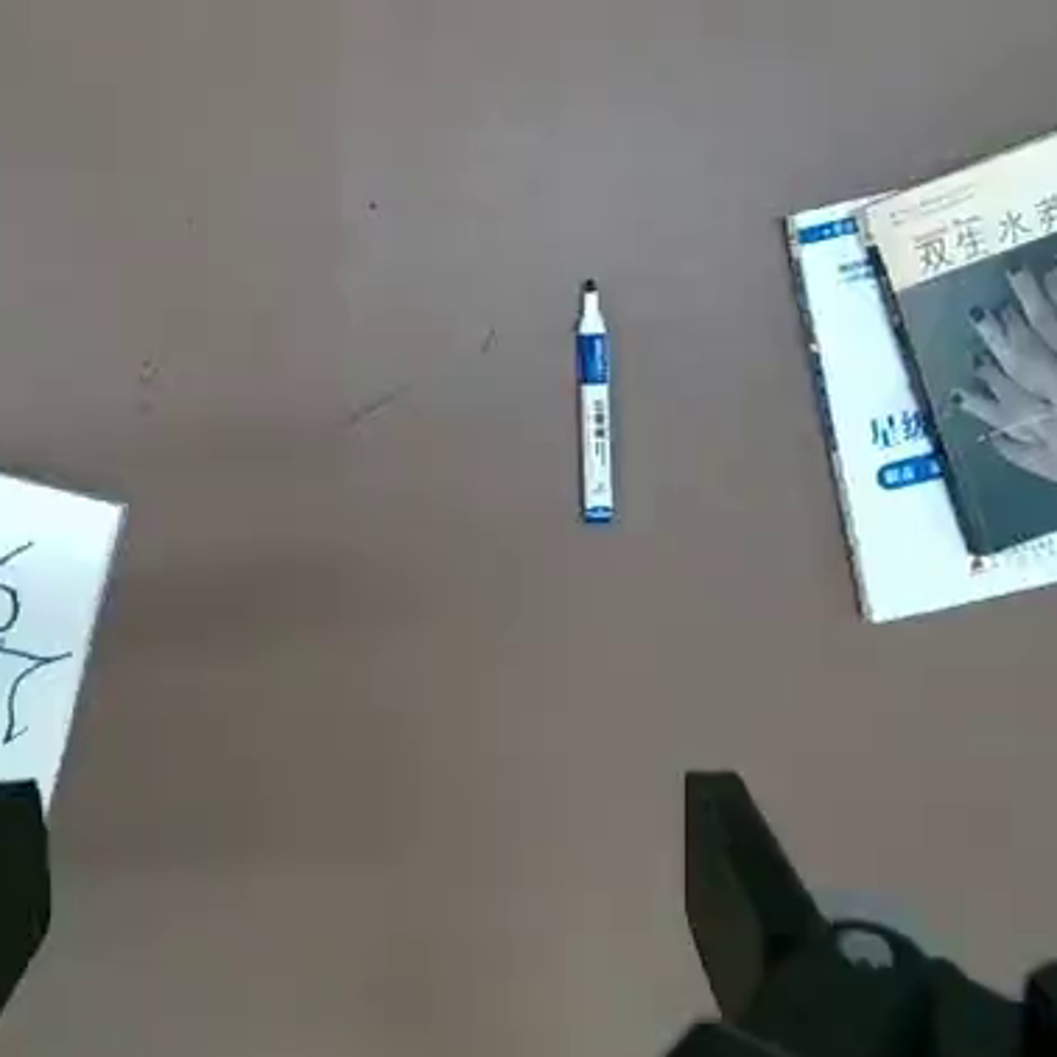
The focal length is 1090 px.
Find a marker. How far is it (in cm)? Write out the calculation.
Position in the image: (594, 342)
Opposite edges: (589, 280), (599, 521)
Span in the image = sqrt((599 - 589)^2 + (521 - 280)^2) = 241 px
True span: about 13.6 cm
Distance from the camera = focal length * true span / span in the image = 1090 * 13.6 / 241 = 61.5 cm
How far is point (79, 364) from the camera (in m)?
0.610
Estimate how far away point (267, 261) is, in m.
0.606
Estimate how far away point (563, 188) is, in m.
0.605
